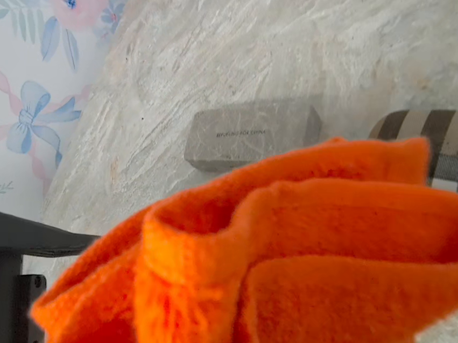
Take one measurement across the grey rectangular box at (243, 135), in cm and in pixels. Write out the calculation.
True size ~ 16.7 cm
Opposite edges: (185, 146), (321, 121)
Apparent size = sqrt((321 - 185)**2 + (146 - 121)**2) = 138 px
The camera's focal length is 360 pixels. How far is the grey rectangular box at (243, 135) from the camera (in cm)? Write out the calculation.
Depth = focal length * true size / apparent size = 360 * 16.7 / 138 = 43.6 cm
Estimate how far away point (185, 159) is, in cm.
51.1
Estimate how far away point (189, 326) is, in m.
0.068
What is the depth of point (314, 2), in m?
0.448
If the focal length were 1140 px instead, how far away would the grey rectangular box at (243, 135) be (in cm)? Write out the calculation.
Depth = focal length * true size / apparent size = 1140 * 16.7 / 138 = 138.0 cm
